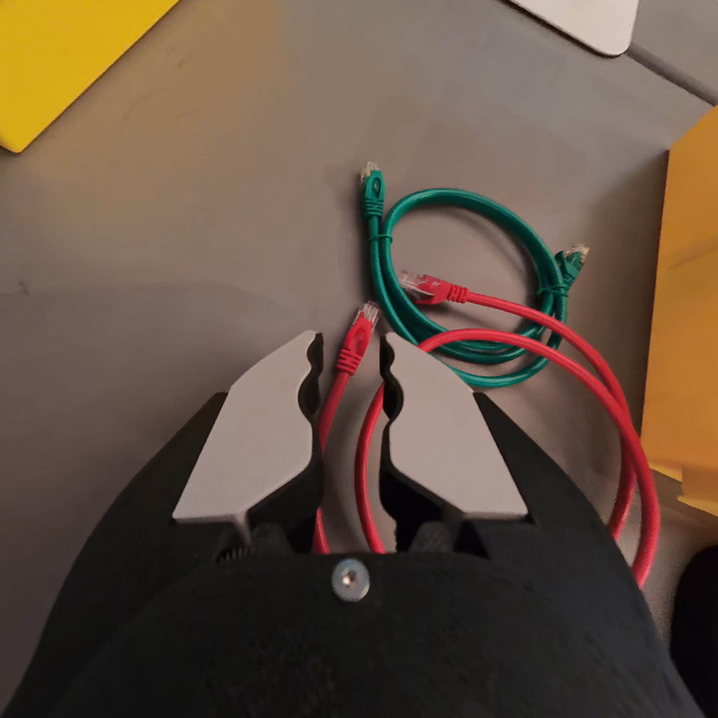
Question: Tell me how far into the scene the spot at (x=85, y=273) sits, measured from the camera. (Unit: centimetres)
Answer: 15.3

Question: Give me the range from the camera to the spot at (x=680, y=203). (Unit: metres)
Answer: 0.229

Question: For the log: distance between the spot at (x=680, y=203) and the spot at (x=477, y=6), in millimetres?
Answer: 223

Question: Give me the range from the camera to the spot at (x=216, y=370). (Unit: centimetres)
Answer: 15.6

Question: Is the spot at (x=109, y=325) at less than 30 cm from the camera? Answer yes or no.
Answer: yes

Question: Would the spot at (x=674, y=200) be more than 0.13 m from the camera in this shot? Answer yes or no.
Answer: yes

